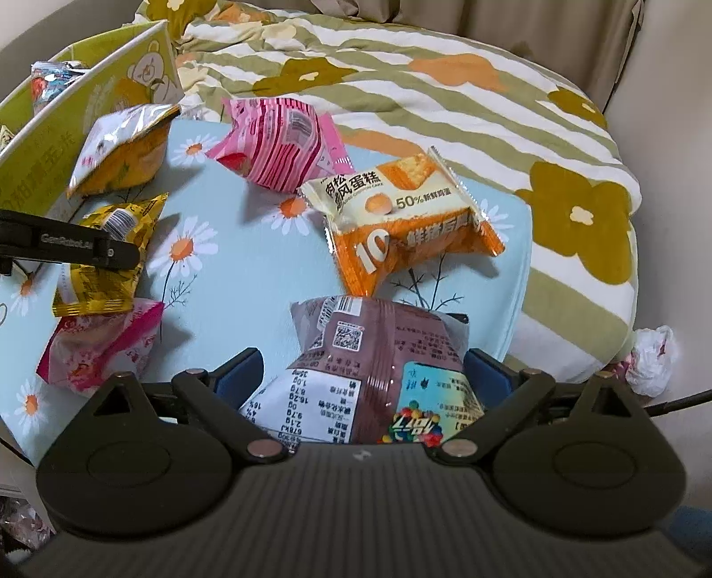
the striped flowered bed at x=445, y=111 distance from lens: 0.663m
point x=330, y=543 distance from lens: 0.035m
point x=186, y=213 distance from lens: 0.254m
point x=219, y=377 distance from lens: 0.097m
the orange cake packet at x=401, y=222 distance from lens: 0.187m
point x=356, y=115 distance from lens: 0.627m
